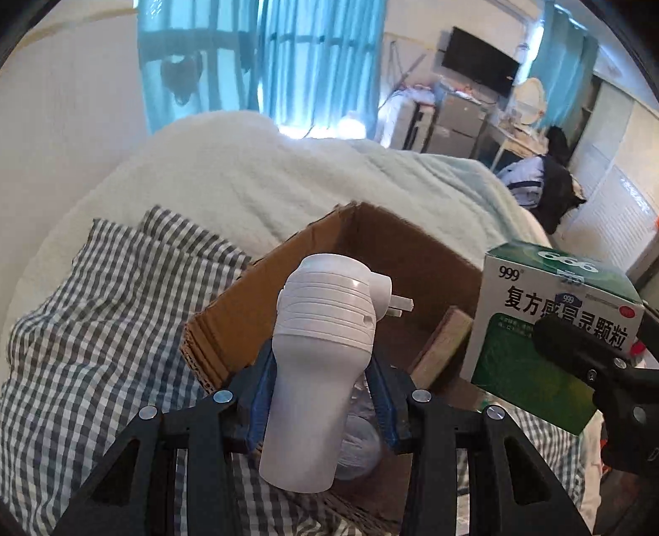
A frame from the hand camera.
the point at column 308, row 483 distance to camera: 75 mm.
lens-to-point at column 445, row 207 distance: 575 mm.
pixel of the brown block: column 444, row 347
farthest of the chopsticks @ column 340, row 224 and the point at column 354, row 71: Not in the image.
